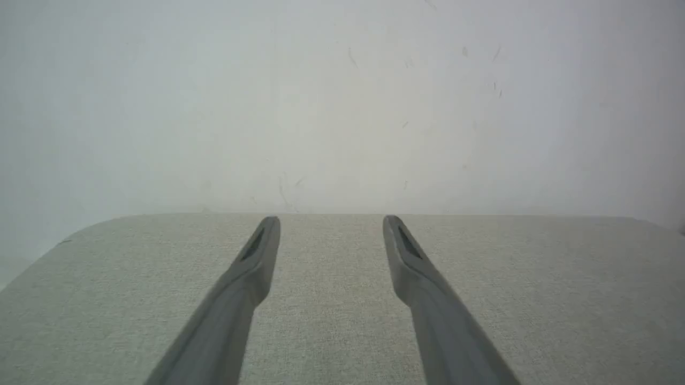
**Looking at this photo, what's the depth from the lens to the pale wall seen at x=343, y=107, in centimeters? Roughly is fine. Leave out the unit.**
48

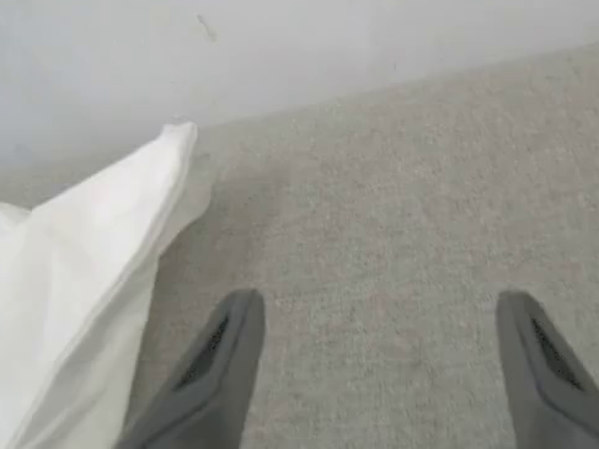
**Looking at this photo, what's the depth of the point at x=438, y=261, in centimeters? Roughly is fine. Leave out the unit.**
21

